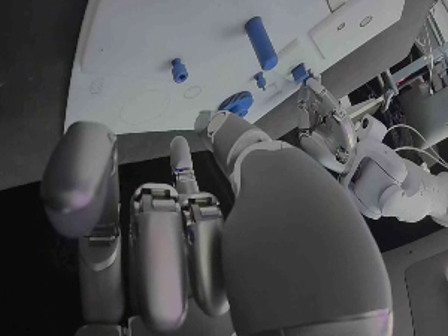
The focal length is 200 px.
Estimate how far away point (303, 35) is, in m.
0.22
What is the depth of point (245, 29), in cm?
16.2
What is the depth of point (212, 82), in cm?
24.2
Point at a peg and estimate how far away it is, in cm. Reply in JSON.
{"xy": [262, 42], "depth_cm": 15.3}
